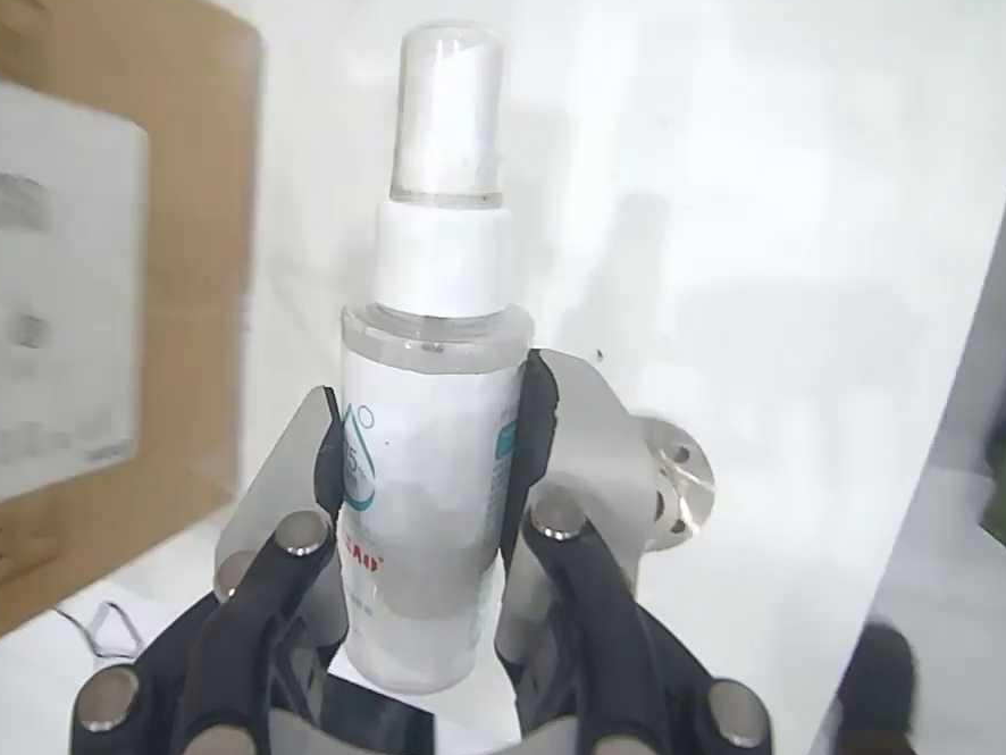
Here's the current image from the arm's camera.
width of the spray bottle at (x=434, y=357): 34 mm
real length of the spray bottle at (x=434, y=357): 135 mm
